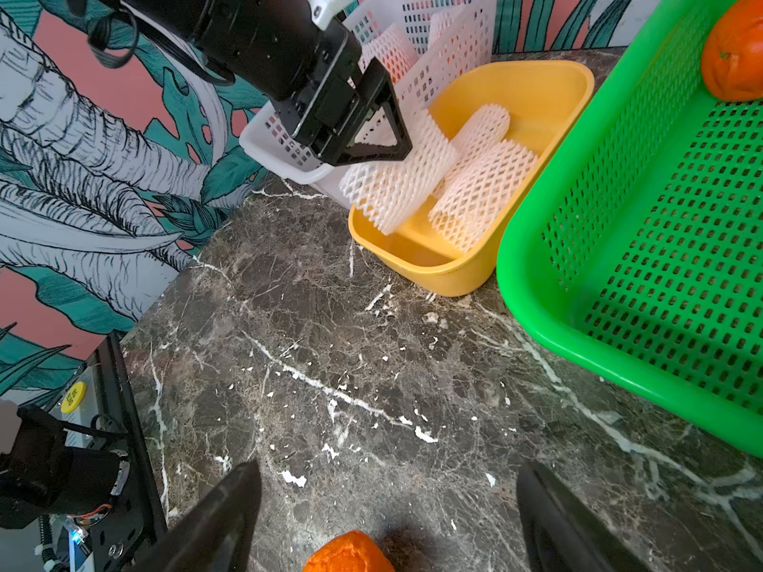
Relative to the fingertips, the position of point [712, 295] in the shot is higher.
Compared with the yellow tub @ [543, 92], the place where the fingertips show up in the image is lower.
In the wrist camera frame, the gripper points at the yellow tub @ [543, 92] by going up.
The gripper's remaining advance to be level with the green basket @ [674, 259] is 16.6cm.
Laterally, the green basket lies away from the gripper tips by 21.5cm right.
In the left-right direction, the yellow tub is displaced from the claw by 16.1cm right.
